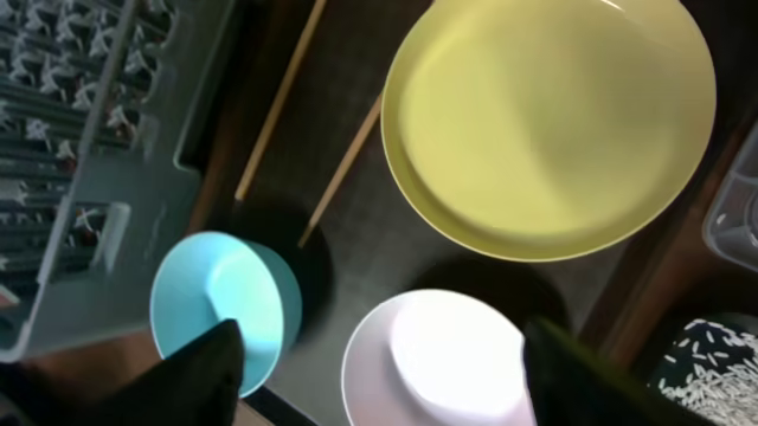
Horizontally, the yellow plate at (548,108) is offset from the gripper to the right.
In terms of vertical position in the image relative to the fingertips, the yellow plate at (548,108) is further up.
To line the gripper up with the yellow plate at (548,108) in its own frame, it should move 10.9 cm right and 3.0 cm up.
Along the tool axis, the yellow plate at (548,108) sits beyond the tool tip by 17.7 cm.
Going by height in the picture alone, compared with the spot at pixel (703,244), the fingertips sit lower.
